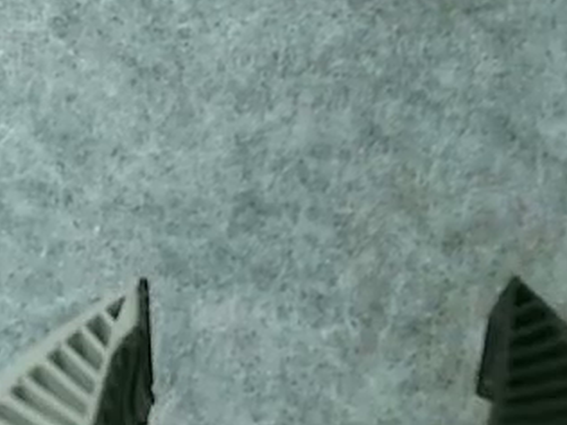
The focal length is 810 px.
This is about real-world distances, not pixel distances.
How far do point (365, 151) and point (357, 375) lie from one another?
45 mm

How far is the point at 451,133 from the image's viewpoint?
6.44 inches

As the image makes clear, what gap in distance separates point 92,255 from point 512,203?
8.4cm

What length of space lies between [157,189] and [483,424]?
0.081 meters

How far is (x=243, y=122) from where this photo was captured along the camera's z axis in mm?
156

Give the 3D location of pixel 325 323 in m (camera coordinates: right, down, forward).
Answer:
(0.008, 0.022, 0.162)

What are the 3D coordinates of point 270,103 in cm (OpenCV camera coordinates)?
(-0.3, -2.1, 15.7)

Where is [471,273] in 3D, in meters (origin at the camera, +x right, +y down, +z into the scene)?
(0.037, 0.012, 0.166)

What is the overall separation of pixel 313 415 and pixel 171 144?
0.060m

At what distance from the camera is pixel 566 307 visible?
0.171 meters

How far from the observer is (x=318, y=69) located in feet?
0.519

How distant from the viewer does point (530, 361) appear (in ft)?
0.357

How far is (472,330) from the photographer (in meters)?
0.167

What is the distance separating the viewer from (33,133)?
5.90 inches

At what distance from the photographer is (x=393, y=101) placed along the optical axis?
161 mm

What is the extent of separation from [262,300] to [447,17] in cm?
6.6

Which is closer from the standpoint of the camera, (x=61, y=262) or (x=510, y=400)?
(x=510, y=400)

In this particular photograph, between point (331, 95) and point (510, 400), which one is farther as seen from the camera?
point (331, 95)

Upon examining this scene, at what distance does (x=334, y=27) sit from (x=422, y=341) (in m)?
0.065

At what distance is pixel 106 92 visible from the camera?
152 mm
